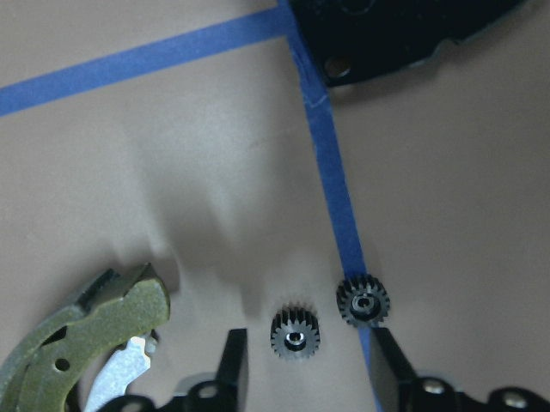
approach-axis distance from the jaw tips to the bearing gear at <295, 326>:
1.3cm.
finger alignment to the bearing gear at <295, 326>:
Left by 0.5cm, up by 0.4cm.
